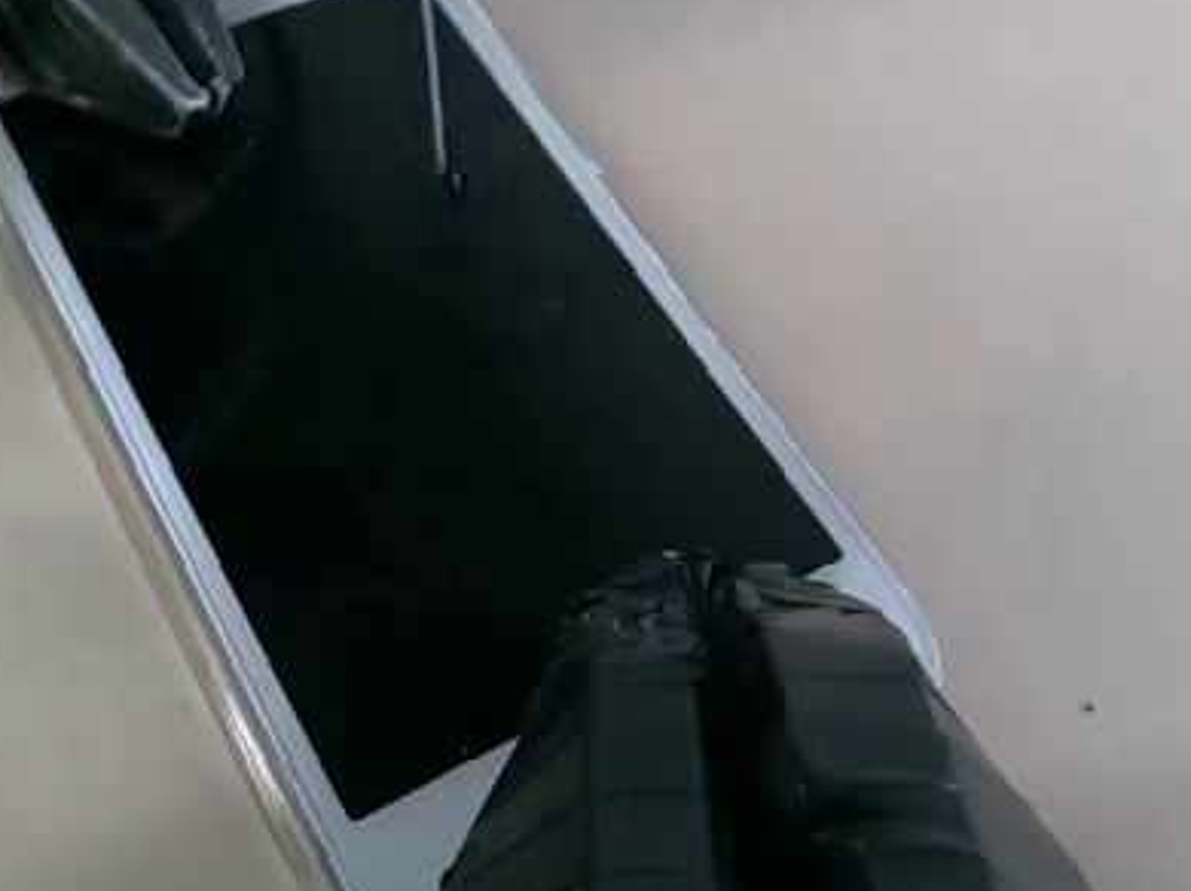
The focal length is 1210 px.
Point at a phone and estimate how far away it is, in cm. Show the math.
Position in the image: (383, 196)
Opposite edges: (144, 556), (650, 249)
Span in pixels = sqrt((650 - 144)^2 + (556 - 249)^2) = 592 px
True span ≈ 6.1 cm
Depth = focal length * true span / span in pixels = 1210 * 6.1 / 592 = 12.5 cm
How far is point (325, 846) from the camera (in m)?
0.103
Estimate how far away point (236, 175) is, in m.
0.126
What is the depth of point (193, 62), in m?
0.116
